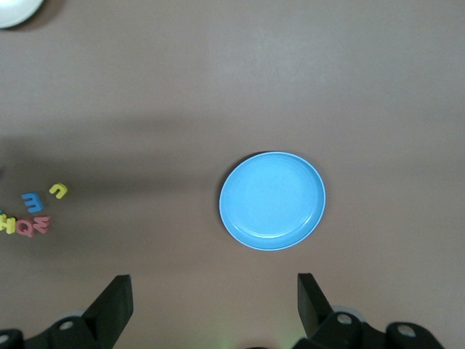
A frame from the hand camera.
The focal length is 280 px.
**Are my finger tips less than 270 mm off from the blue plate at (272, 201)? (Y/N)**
N

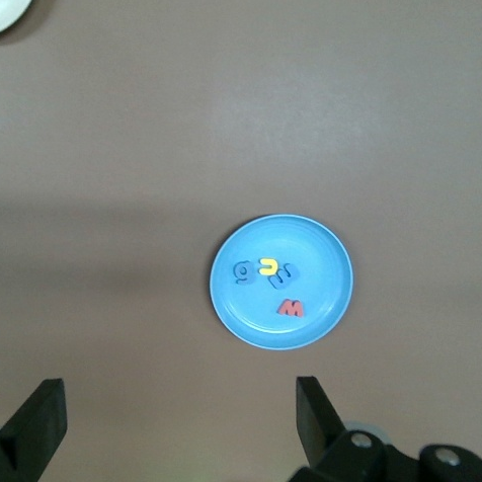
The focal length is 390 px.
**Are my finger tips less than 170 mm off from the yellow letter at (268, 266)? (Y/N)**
N

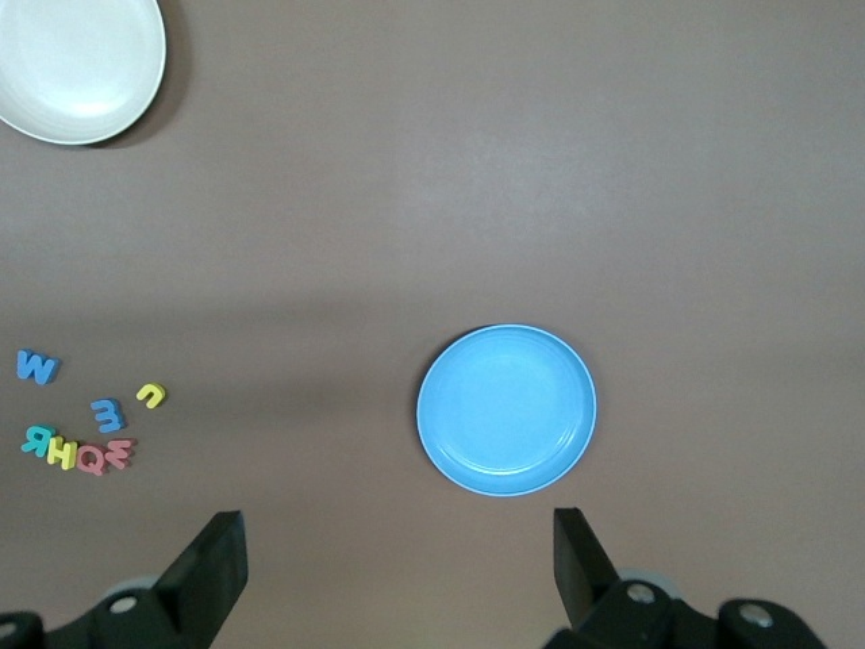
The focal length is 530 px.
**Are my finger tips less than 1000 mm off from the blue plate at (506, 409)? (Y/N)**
Y

